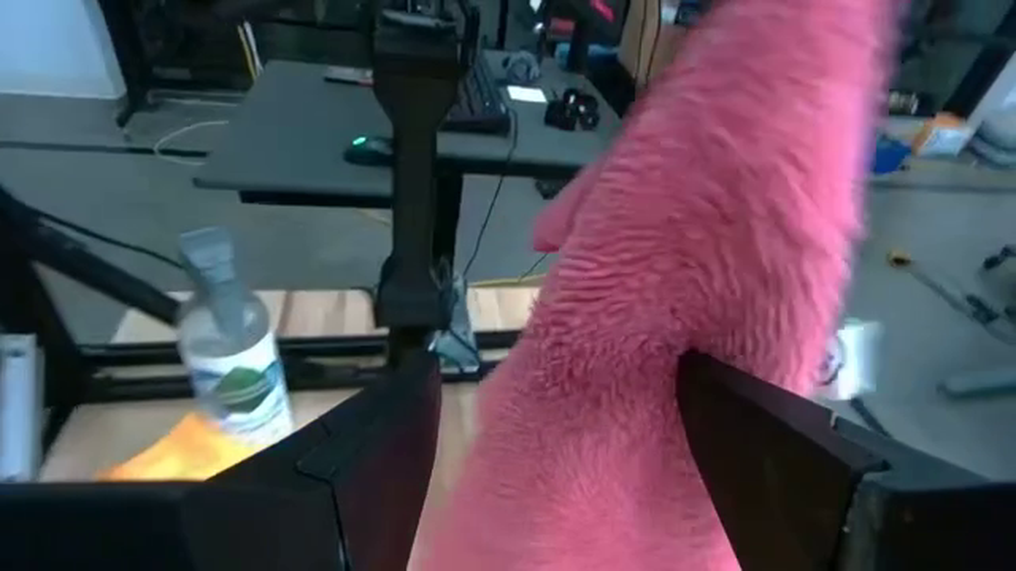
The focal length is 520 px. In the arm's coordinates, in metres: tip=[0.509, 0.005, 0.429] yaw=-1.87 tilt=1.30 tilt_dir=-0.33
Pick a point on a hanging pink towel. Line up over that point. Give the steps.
Hanging pink towel: pixel (667, 272)
Where the gripper would land: (555, 413)
Gap right in the picture ≈ 0.020 m
Gap up in the picture ≈ 0.016 m
Picture right, in the arm's axes = (cos(yaw), sin(yaw)) = (cos(-1.87), sin(-1.87)) = (-0.295, -0.956)
Picture up, in the arm's axes = (-sin(yaw), cos(yaw)) = (0.956, -0.295)
Move = gap right × picture right + gap up × picture up = 0.020 × (-0.295, -0.956) + 0.016 × (0.956, -0.295) = (0.009, -0.024) m
Target = tip + move = (0.509, 0.005) + (0.009, -0.024) = (0.518, -0.019) m
Length of the move = √(0.009² + (-0.024)²) = 0.026 m
Lined up to begin with (within 0.02 m)? 0.026 ≥ 0.02, so no
